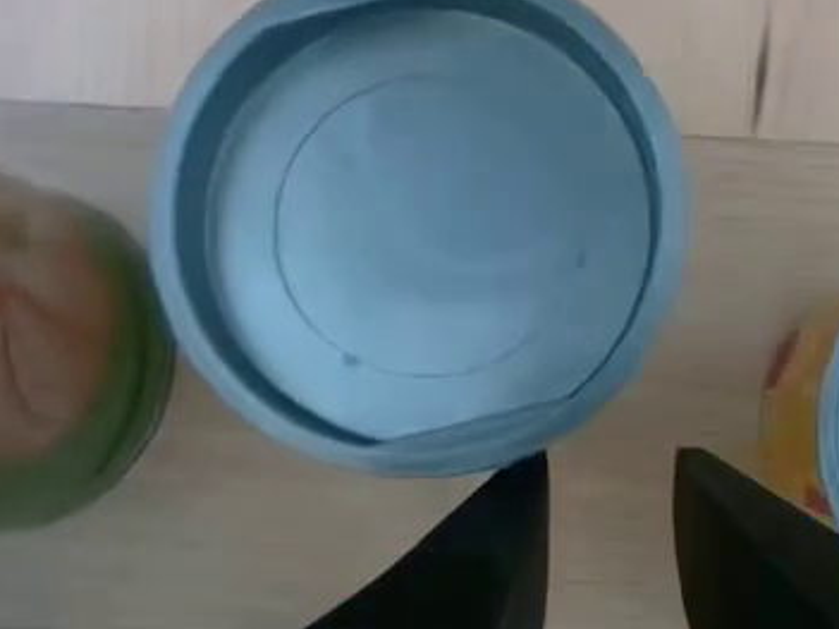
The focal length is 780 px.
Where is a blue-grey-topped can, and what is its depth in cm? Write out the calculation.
Pixel: (419, 218)
Edge pixels: (154, 215), (684, 215)
Size in the image = 684 - 154 = 530 px
Real size ~ 6.4 cm
Distance from the camera = focal length * real size / size in the image = 780 * 6.4 / 530 = 9.4 cm
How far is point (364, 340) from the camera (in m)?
0.098
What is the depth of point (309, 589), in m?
0.145
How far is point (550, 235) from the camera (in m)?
0.098
